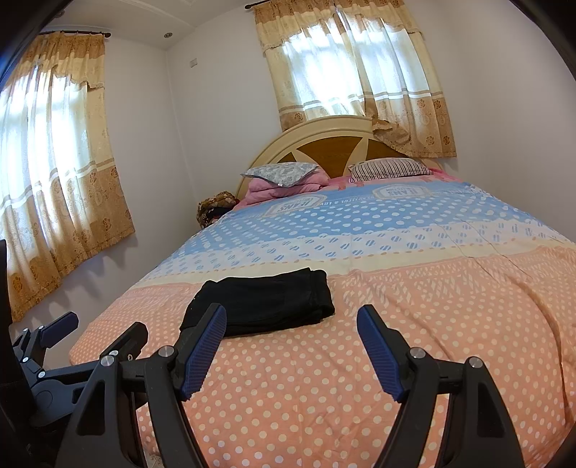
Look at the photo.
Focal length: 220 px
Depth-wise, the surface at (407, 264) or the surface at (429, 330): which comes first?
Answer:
the surface at (429, 330)
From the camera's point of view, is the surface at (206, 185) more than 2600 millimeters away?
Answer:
nope
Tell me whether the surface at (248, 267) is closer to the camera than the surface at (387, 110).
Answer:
yep
